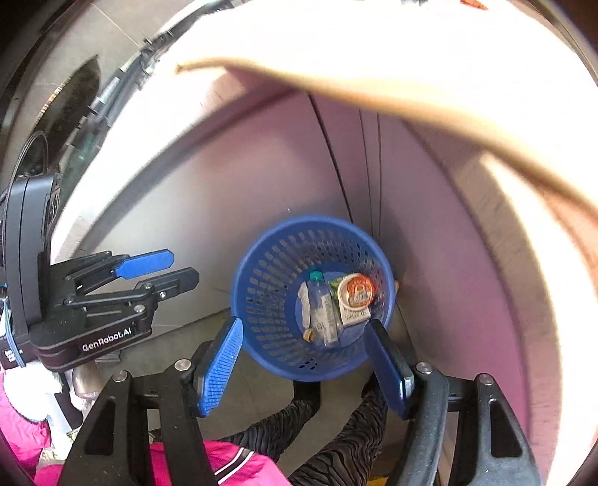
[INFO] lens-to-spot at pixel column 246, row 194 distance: 0.315 m
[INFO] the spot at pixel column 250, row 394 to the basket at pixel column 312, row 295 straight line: 0.627 m
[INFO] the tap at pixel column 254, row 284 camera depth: tap not found
